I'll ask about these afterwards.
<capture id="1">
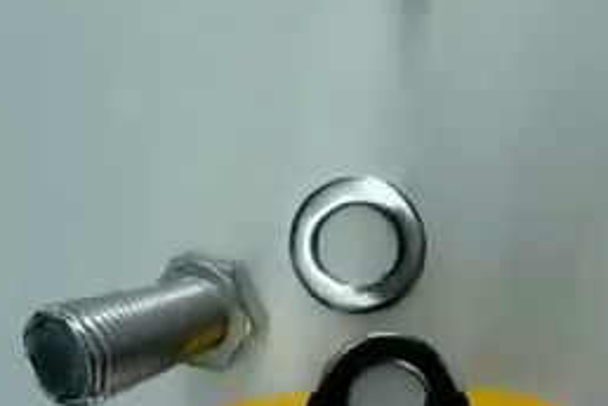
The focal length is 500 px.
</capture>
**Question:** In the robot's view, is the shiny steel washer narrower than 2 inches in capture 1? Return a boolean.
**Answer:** True

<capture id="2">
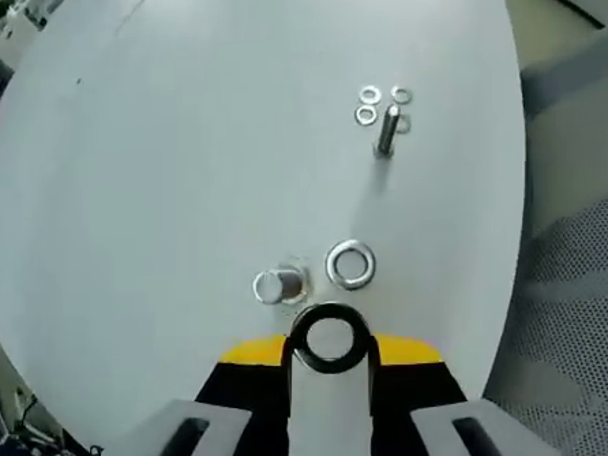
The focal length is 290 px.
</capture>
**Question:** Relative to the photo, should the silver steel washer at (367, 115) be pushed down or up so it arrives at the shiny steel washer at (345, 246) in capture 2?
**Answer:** down

